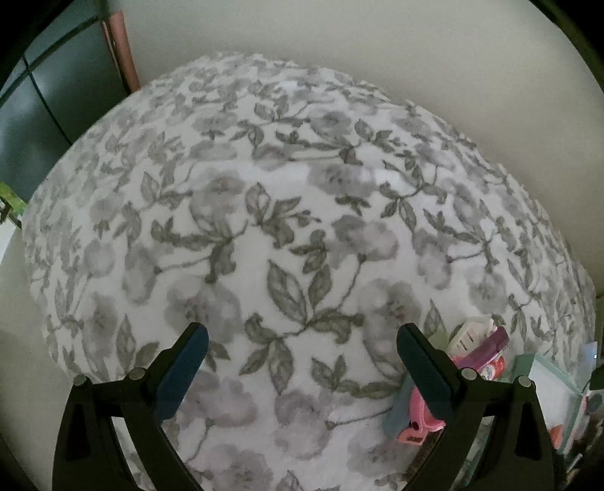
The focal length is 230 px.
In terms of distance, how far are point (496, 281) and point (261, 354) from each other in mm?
268

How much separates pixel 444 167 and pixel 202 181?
31.6 centimetres

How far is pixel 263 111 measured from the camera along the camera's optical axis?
0.949ft

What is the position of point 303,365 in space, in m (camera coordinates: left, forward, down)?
(-0.002, 0.170, 0.084)

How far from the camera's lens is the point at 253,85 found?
1.066 ft

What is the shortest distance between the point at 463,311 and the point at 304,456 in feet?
0.659

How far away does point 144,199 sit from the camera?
0.732ft

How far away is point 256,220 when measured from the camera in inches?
8.51

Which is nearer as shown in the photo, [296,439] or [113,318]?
[296,439]

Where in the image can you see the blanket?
(287, 227)

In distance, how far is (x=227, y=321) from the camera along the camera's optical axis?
18.0cm

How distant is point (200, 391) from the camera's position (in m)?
0.156

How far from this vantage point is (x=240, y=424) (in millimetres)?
148

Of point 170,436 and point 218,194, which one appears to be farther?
point 218,194

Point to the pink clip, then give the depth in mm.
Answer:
(419, 419), 123 mm

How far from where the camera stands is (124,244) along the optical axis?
201 mm

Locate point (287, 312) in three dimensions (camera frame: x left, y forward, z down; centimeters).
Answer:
(1.2, 18.6, 4.3)

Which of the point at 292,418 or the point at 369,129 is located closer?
the point at 292,418

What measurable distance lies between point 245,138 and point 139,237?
0.581ft
